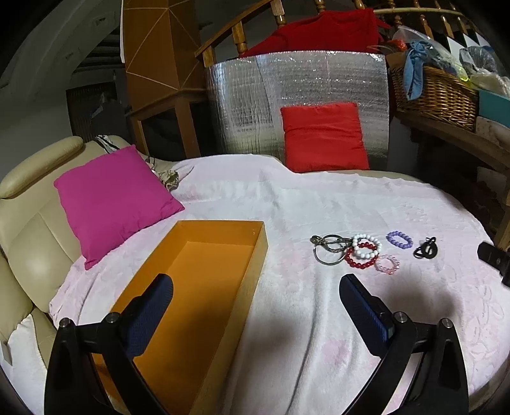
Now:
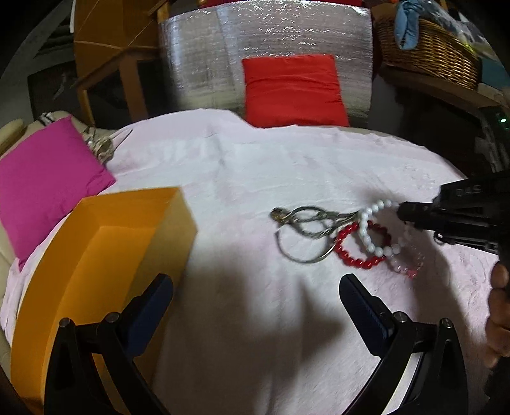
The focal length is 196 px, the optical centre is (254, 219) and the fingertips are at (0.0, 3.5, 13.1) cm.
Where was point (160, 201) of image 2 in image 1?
[246, 230]
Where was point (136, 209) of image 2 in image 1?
[227, 232]
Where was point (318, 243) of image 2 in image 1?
[337, 255]
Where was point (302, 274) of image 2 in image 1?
[328, 270]
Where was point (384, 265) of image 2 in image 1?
[373, 267]
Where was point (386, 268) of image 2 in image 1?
[374, 269]
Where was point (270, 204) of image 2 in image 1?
[309, 234]
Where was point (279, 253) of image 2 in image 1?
[315, 259]
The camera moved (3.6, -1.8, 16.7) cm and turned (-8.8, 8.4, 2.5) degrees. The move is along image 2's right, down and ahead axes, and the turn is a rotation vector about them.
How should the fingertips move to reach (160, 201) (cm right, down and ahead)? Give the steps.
Same point in image 1: (246, 230)
Lens distortion: too large to triangulate
Depth ≈ 19.9 cm
Right of the camera ≈ -10.5 cm
Down from the camera ≈ -1.9 cm
Offset = (right, down, depth) - fingertips = (-10.5, -1.9, 19.9) - (0.0, 3.5, 13.1) = (-10.5, -5.4, 6.8) cm
Between the fingers? no
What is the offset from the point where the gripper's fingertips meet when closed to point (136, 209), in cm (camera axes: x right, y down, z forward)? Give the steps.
Same point in image 1: (227, 232)
Lens distortion: too large to triangulate
Depth ≈ 21.3 cm
Right of the camera ≈ -14.7 cm
Down from the camera ≈ -1.2 cm
Offset = (right, down, depth) - fingertips = (-14.7, -1.2, 21.3) - (0.0, 3.5, 13.1) = (-14.7, -4.7, 8.2) cm
Between the fingers? no
